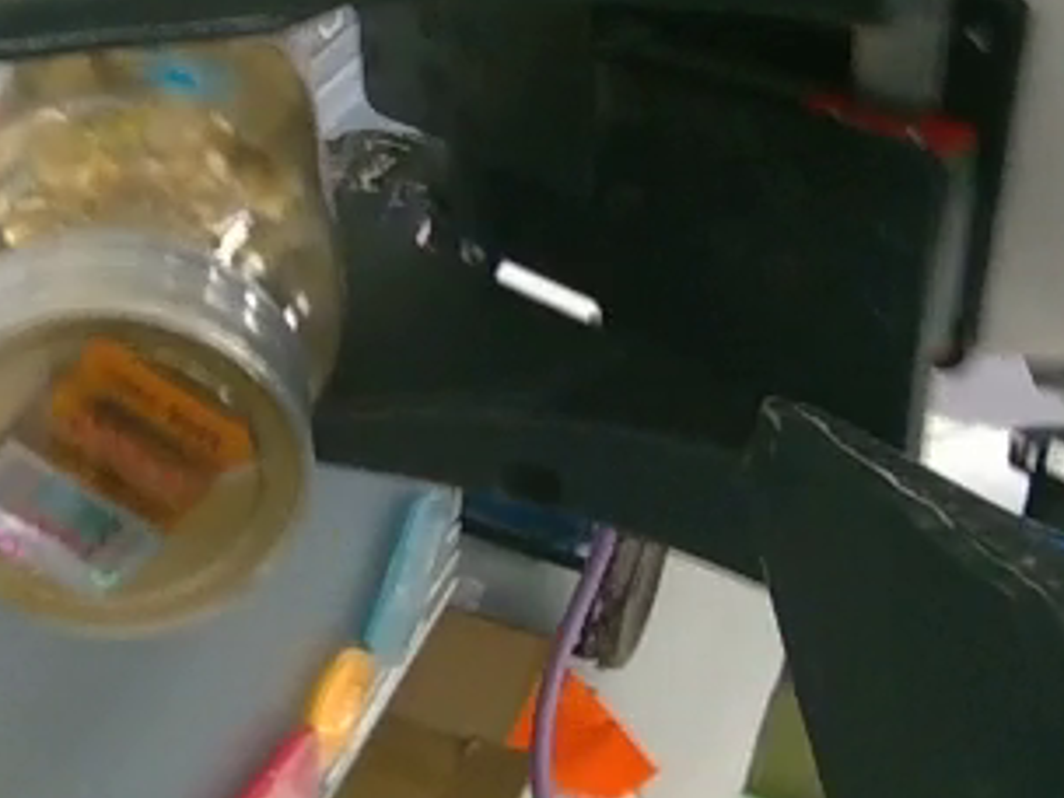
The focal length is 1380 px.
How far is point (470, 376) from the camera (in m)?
0.19
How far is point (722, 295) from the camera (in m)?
0.18
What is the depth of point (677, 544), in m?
0.18
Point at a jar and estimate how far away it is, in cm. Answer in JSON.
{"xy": [120, 267], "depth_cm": 12.7}
